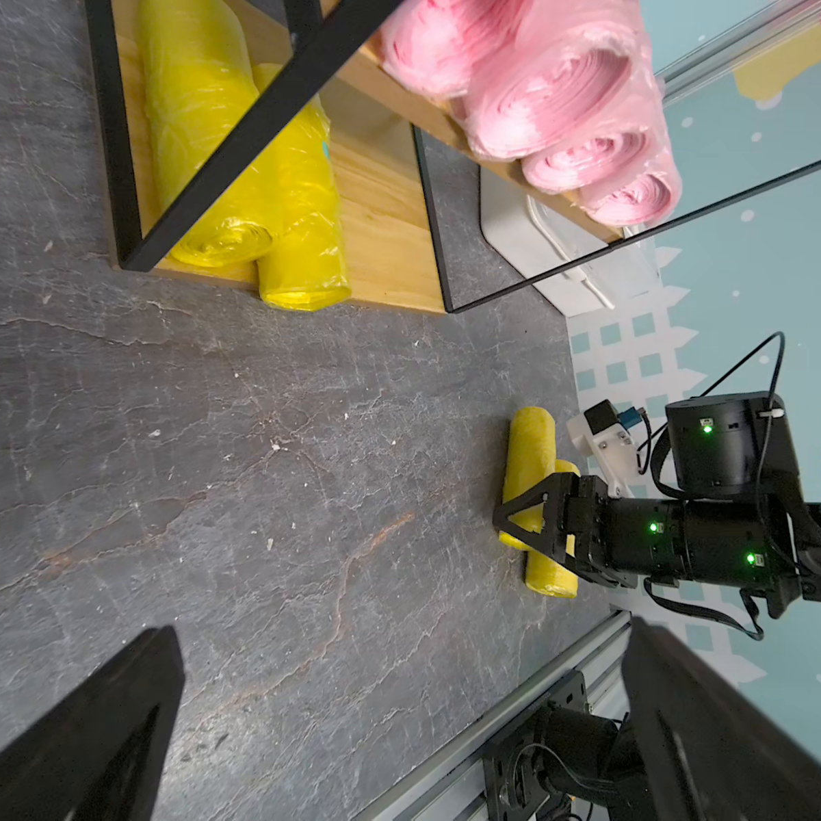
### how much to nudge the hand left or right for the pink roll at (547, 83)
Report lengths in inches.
right: 2.2 inches

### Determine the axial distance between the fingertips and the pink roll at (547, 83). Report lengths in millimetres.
~133 millimetres

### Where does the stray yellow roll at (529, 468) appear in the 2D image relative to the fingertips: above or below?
above

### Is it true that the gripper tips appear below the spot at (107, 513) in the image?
yes

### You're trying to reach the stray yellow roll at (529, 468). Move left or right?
right

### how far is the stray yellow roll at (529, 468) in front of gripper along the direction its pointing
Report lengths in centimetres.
~31.0 centimetres

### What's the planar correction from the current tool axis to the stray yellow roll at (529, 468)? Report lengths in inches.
right: 5.2 inches, down: 6.8 inches

